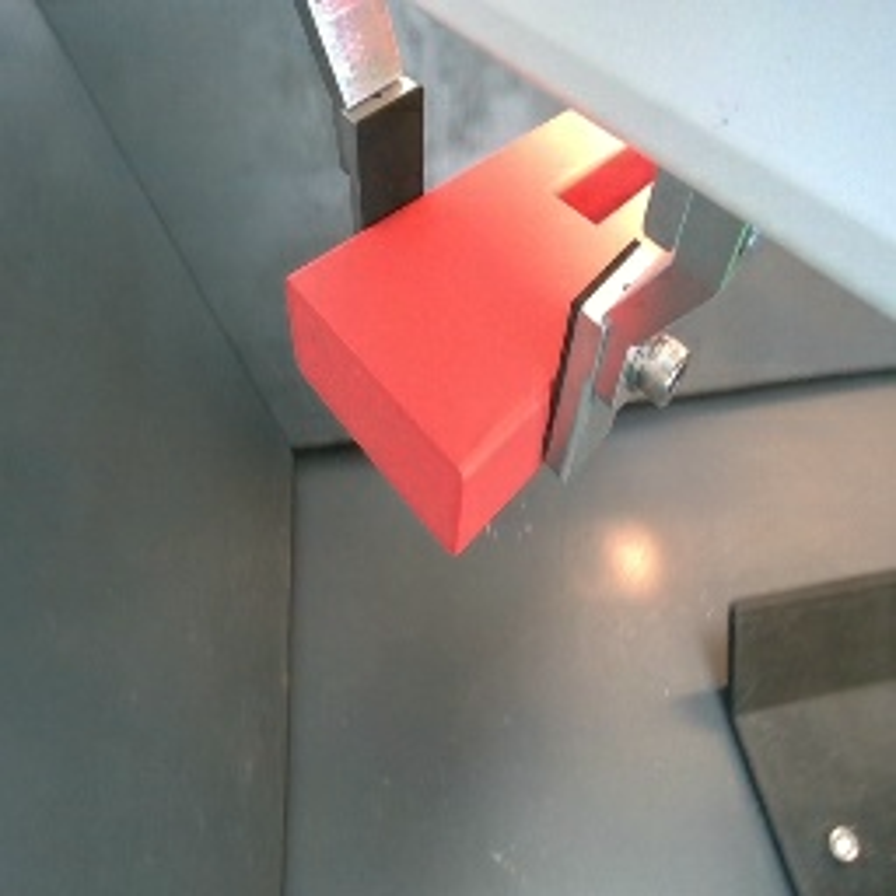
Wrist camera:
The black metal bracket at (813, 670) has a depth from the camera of twenty-five centimetres.
